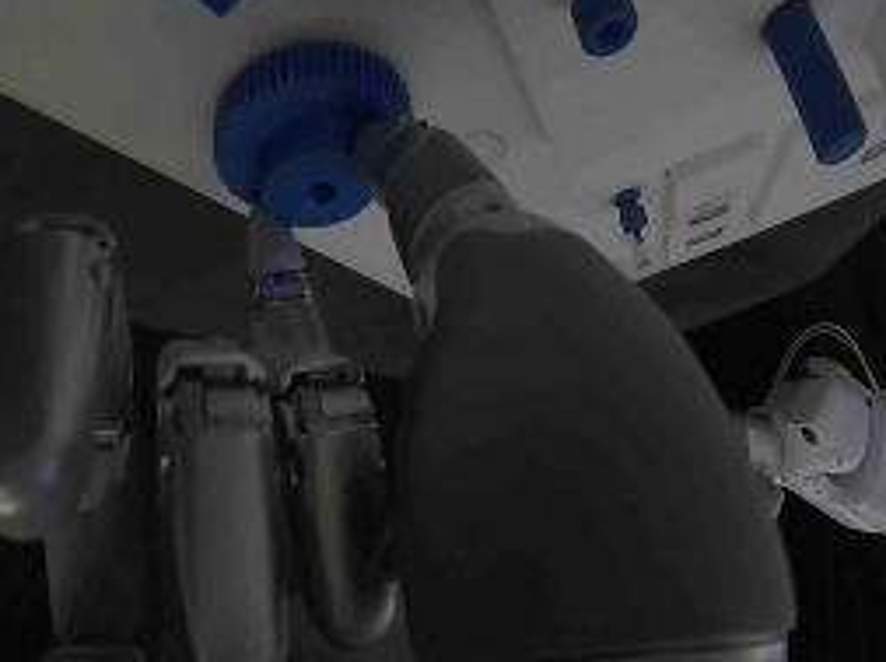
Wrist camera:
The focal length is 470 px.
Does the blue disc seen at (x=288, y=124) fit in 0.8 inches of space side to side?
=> No
